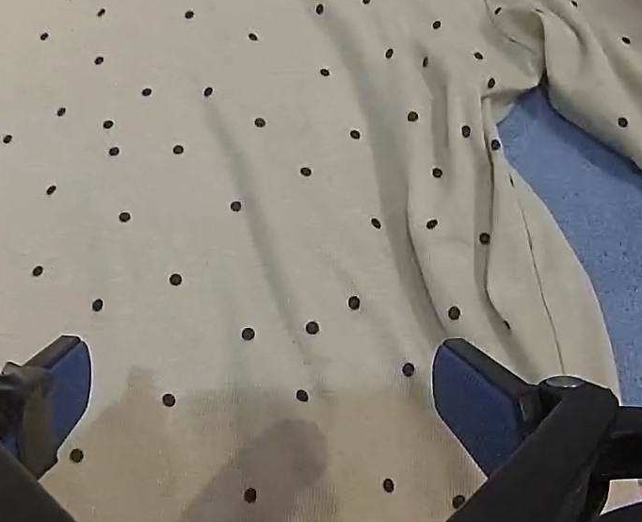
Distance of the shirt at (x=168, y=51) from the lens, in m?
Around 0.290 meters.
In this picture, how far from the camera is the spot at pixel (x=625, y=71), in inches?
Around 11.3 inches.
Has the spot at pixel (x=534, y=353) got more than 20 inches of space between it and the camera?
No.
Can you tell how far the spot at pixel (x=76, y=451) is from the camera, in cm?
Around 20.7 centimeters.
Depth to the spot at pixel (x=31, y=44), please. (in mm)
Around 296 millimeters.
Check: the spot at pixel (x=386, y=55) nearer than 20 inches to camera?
Yes.
